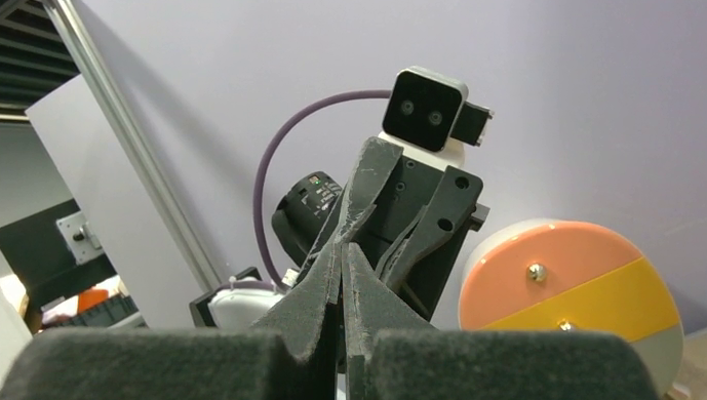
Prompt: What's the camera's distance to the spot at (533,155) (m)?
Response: 0.657 m

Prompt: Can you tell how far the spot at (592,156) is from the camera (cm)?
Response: 64.2 cm

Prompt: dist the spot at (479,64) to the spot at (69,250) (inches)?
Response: 40.7 in

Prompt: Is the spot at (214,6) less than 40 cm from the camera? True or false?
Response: False

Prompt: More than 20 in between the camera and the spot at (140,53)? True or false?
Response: True

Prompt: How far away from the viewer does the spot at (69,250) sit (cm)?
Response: 107.8 cm

